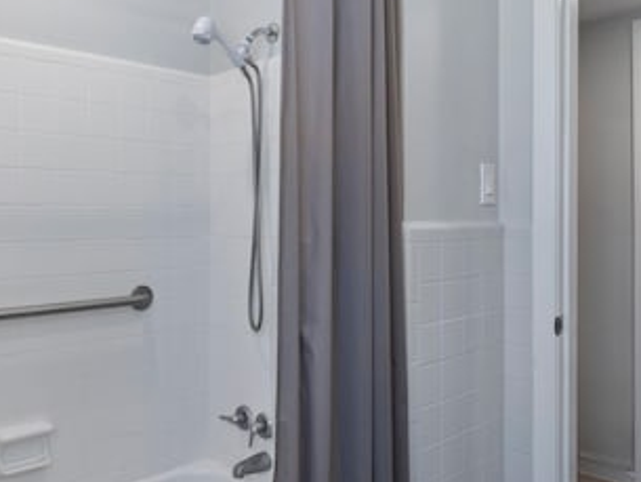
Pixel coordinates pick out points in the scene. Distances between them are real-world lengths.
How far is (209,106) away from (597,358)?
7.75 feet

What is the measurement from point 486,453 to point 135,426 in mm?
1085

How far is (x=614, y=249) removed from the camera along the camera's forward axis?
10.5ft

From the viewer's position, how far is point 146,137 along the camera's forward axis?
190 cm

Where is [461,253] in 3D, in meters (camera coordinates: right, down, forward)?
(0.40, 0.03, 1.86)

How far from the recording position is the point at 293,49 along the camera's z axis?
1340 mm

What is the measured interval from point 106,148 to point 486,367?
4.41 feet

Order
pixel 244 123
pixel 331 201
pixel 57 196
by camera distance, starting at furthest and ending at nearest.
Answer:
pixel 244 123
pixel 57 196
pixel 331 201

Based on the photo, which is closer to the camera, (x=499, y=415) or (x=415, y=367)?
(x=415, y=367)

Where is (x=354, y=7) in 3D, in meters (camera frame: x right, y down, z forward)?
(0.07, -0.56, 1.46)

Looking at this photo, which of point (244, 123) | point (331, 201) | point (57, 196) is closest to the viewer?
point (331, 201)

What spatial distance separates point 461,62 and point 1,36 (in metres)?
1.32

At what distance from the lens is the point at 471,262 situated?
1.90m

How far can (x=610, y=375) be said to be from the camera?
128 inches

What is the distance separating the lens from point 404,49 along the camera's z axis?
1.68 m

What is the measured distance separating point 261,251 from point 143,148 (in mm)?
507

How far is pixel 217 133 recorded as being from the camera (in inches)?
81.5

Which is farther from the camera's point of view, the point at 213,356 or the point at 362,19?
the point at 213,356

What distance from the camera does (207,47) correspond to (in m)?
2.06

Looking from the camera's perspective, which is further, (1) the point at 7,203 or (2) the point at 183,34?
(2) the point at 183,34

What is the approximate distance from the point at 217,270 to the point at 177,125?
515 millimetres

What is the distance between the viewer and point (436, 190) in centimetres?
178

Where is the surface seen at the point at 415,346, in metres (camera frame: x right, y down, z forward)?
(0.24, 0.28, 1.70)
